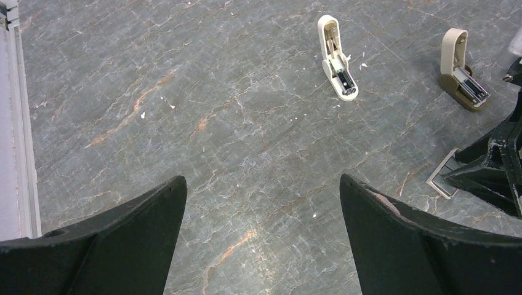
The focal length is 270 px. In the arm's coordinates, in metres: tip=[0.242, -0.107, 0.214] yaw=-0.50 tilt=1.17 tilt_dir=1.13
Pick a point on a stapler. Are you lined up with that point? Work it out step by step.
Stapler: at (334, 58)
Where the gripper would land, going straight down: (284, 206)
Offset right in the picture: about 0.074 m
Offset up in the picture: about 0.194 m
Picture right, in the arm's axes = (cos(yaw), sin(yaw)) = (cos(-0.50), sin(-0.50)) = (0.878, -0.479)
Picture up, in the arm's axes = (-sin(yaw), cos(yaw)) = (0.479, 0.878)
Move = offset right * picture right + offset up * picture up = 0.074 * (0.878, -0.479) + 0.194 * (0.479, 0.878) = (0.158, 0.135) m
Target = tip + move = (0.242, -0.107) + (0.158, 0.135) = (0.400, 0.028) m
Length of the move = sqrt(0.158^2 + 0.135^2) = 0.208 m
Lined up (within 0.02 m)? 0.208 >= 0.02, so no
